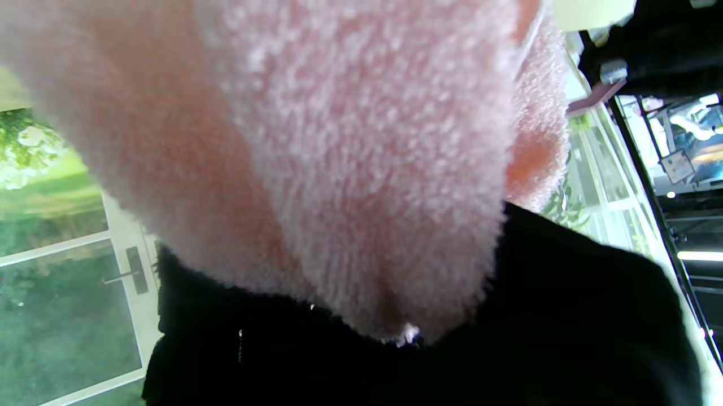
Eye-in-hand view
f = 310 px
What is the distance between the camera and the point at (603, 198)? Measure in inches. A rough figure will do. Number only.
30
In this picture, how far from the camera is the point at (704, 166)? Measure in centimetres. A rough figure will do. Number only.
326
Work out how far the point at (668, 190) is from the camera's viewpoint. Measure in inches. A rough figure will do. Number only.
133
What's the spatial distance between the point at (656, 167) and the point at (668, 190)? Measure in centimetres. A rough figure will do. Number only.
36
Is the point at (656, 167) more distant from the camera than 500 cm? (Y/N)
N
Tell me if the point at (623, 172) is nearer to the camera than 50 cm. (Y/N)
N
